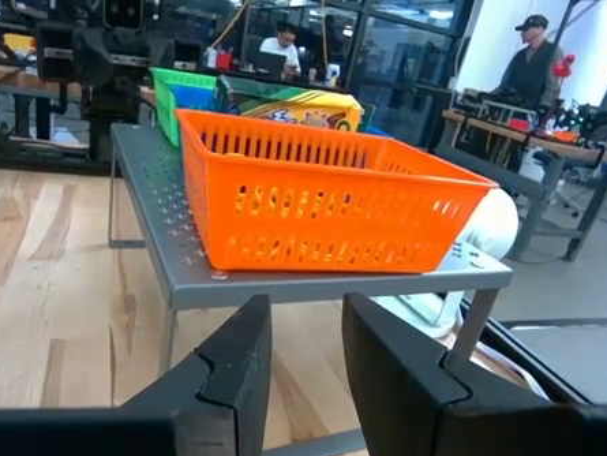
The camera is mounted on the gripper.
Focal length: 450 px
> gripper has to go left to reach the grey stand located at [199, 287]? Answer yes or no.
yes
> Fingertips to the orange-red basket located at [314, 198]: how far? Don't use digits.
four inches
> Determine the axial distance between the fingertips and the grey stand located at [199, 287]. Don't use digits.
three inches
